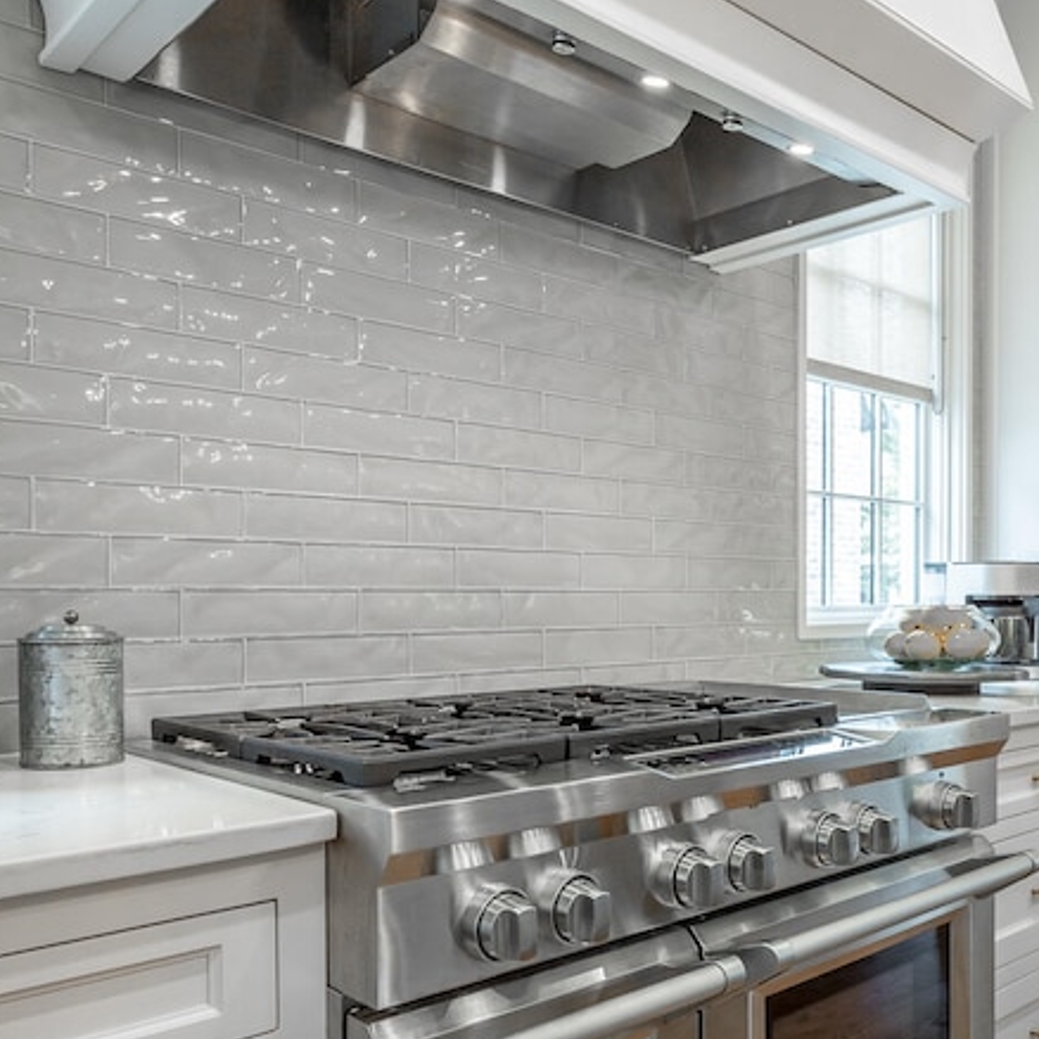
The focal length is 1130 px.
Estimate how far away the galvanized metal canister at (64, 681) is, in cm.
132.8
